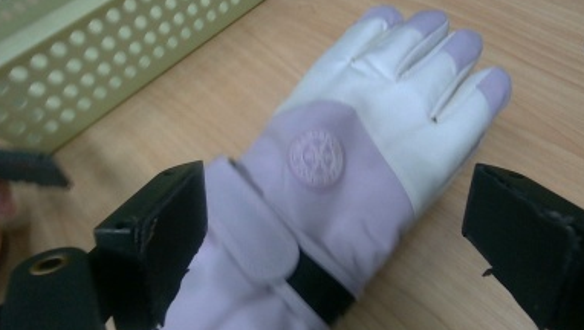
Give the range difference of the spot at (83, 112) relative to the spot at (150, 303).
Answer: about 20.9 cm
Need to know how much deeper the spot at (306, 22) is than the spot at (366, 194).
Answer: about 16.2 cm
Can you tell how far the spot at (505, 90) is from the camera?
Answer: about 17.0 cm
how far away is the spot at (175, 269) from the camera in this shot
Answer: about 7.8 cm
